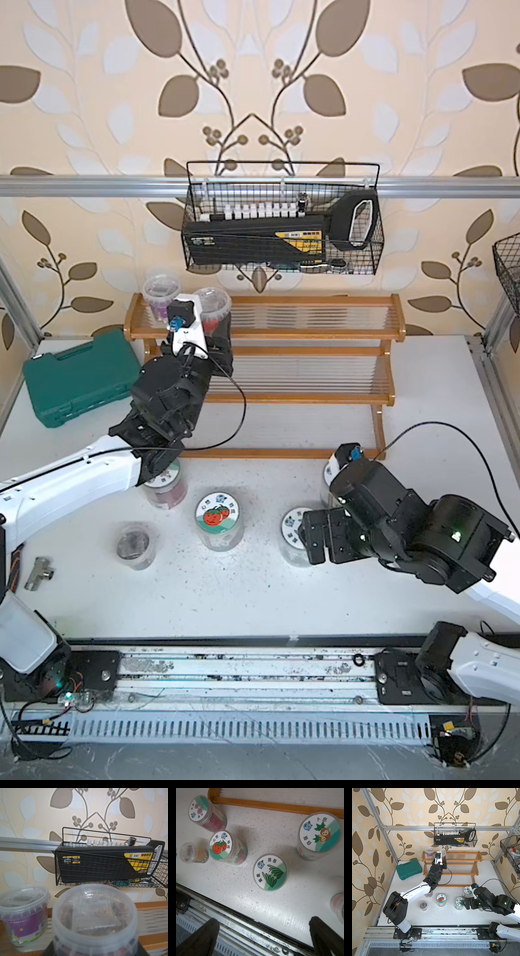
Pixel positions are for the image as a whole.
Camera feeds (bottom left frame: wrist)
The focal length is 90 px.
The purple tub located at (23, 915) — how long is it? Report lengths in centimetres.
9 cm
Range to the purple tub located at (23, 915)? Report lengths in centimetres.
12 cm
